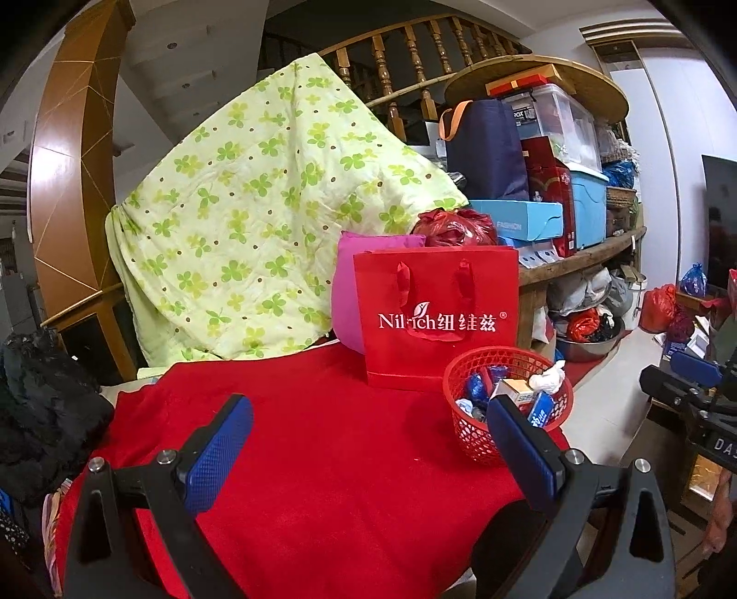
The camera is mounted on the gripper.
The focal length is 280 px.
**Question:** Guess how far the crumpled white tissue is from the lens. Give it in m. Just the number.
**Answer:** 0.419

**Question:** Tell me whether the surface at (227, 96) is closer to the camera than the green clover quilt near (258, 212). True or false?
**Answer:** false

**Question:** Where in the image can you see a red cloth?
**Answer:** (323, 461)

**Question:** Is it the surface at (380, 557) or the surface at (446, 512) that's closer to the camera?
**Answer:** surface at (380, 557)

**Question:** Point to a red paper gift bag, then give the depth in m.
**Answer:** (438, 314), 0.586 m

